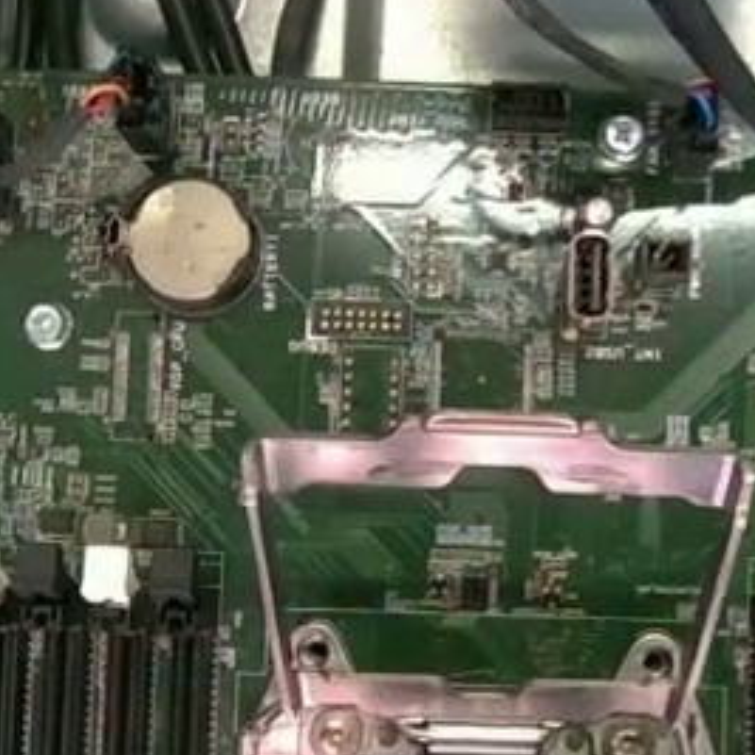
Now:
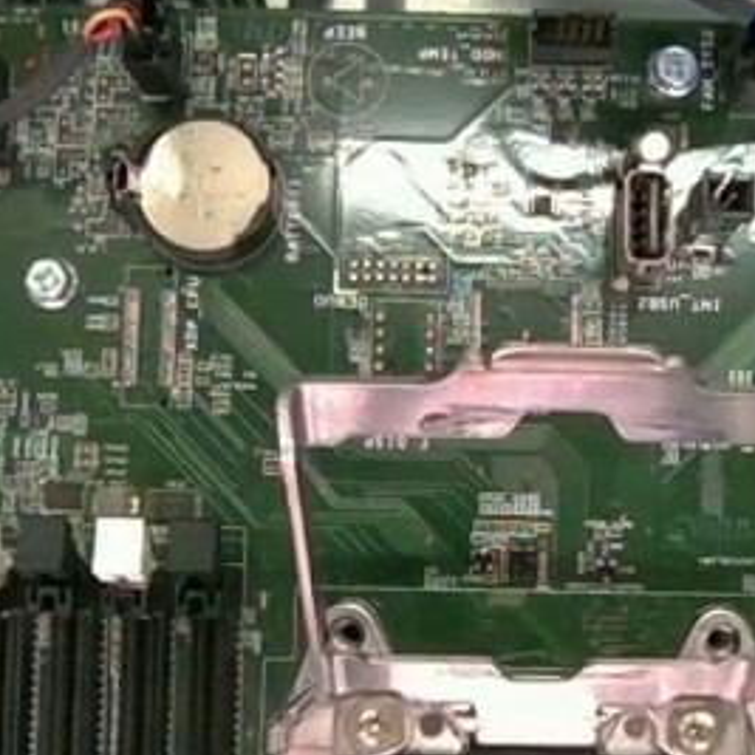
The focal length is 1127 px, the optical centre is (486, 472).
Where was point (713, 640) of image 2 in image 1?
[649, 662]
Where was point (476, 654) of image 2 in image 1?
[430, 673]
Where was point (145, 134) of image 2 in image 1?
[137, 190]
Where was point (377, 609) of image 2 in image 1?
[341, 629]
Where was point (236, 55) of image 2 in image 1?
[221, 118]
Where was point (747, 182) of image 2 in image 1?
[684, 245]
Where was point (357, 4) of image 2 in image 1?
[335, 67]
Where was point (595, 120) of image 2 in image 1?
[549, 182]
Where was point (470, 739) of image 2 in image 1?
[423, 749]
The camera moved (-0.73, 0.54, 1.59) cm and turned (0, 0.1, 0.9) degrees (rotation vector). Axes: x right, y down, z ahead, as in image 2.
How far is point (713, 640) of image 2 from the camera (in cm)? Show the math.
Same point in image 1: (649, 662)
Lens distortion: small
With the camera's turn undone = (649, 662) rotated by (0, -0.1, -0.9) degrees = (650, 659)
Shift in x = 650 - 713 = -63 px
Pixels from centre = 650 - 486 = 164 px
Depth = (focal length × move right - pixels from centre × move ahead) / shift = (1127 × (-0.73) - 164 × 1.59) / (-63) = (-822.71 - 260.76) / (-63) = -1083.47 / (-63) = 17.2 cm
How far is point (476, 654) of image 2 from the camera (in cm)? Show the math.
Same point in image 1: (430, 673)
Lens distortion: small
With the camera's turn undone = (430, 673) rotated by (0, -0.1, -0.9) degrees = (431, 674)
Shift in x = 431 - 476 = -45 px
Pixels from centre = 431 - 486 = -55 px
Depth = (focal length × move right - pixels from centre × move ahead) / shift = (1127 × (-0.73) - (-55) × 1.59) / (-45) = (-822.71 - (-87.45)) / (-45) = -735.26 / (-45) = 16.3 cm
